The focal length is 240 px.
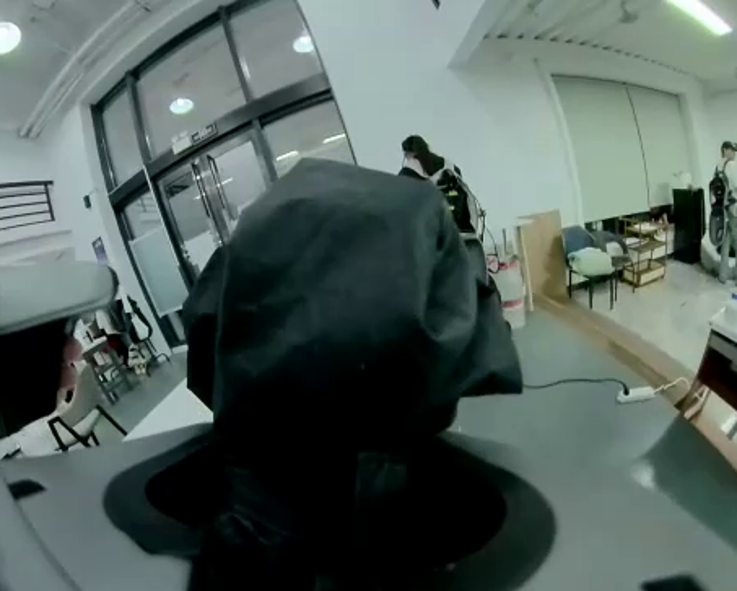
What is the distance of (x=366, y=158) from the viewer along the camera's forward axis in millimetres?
2318

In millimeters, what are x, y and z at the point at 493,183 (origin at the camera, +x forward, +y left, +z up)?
(2355, -1305, 1142)

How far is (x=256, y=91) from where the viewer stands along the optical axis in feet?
7.321

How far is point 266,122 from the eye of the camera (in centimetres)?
236.5

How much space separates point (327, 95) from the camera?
227.5cm

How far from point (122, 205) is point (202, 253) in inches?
68.78

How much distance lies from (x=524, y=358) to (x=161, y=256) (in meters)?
4.303

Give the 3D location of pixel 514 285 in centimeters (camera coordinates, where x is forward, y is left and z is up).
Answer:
(175.2, -109.1, 7.9)

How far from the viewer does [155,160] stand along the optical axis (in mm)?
2299

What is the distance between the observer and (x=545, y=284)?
248.9 centimetres

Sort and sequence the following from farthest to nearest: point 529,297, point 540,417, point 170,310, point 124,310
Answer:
point 170,310 → point 124,310 → point 529,297 → point 540,417

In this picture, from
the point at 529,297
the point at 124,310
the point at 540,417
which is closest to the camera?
the point at 540,417

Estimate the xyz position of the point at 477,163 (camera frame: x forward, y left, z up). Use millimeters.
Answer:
(2299, -1125, 1317)

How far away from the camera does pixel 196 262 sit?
2801mm

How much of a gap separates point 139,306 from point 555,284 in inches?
217.00

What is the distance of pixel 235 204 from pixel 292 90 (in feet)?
4.851

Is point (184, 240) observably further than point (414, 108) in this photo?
Yes

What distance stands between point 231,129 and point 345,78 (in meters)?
1.399

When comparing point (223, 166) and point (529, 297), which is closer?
point (529, 297)

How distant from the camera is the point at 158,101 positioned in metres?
2.130

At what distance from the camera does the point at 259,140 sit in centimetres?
237.9

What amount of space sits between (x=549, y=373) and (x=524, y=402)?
12.00 inches

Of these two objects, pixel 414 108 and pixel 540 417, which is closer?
pixel 540 417
